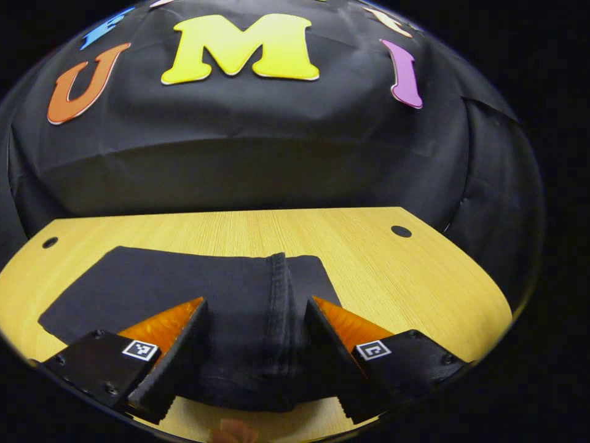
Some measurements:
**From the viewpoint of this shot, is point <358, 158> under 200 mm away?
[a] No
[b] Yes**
[a]

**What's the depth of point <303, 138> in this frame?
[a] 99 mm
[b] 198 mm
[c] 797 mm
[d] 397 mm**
[d]

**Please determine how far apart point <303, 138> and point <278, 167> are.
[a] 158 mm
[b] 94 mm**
[b]

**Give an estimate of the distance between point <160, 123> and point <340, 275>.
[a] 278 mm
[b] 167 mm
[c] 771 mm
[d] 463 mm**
[d]

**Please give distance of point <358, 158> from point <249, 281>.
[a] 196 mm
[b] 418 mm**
[b]

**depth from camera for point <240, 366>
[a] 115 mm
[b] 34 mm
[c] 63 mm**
[a]

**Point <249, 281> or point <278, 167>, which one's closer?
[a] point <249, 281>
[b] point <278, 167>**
[a]

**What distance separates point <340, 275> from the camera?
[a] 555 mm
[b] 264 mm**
[b]

